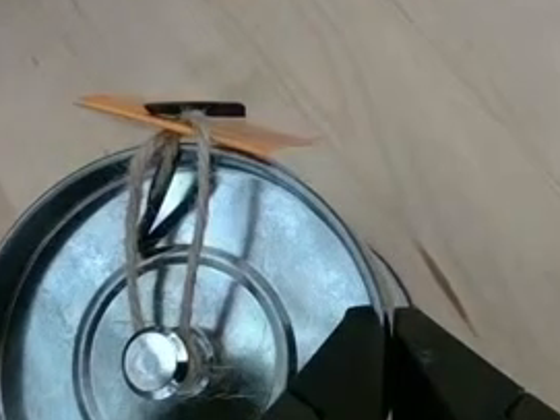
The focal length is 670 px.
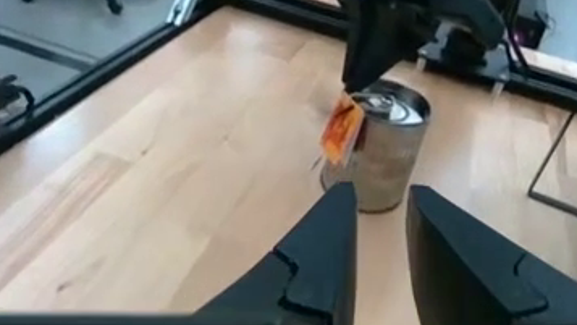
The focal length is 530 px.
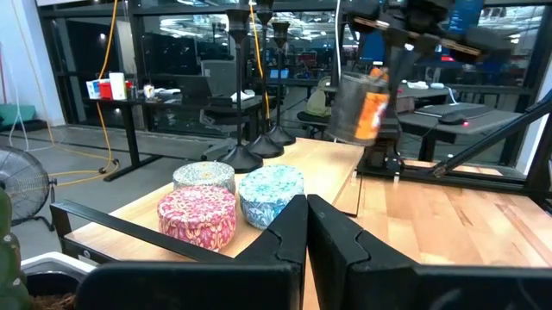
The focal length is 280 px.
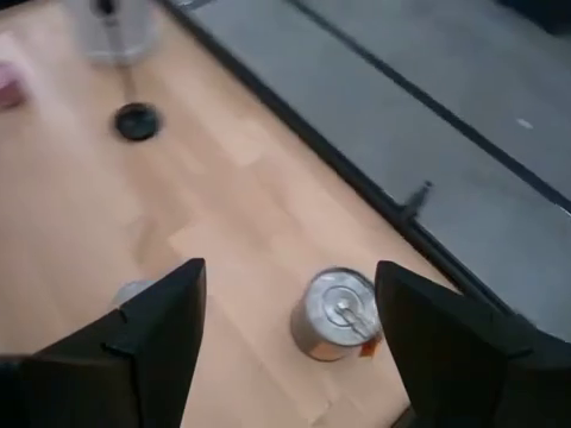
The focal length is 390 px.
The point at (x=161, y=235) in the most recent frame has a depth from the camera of 46.3 cm.
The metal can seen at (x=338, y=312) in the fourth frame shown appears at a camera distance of 36.3 cm.
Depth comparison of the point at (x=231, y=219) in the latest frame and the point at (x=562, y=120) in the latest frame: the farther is the point at (x=562, y=120) in the latest frame.
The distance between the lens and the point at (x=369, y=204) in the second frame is 43.8 cm.
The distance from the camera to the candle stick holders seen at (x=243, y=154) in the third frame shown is 40.0 cm.
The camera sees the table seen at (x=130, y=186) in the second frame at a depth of 42.8 cm.
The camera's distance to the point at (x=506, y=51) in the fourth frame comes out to 221.2 cm.
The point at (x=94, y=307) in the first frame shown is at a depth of 12.8 cm.
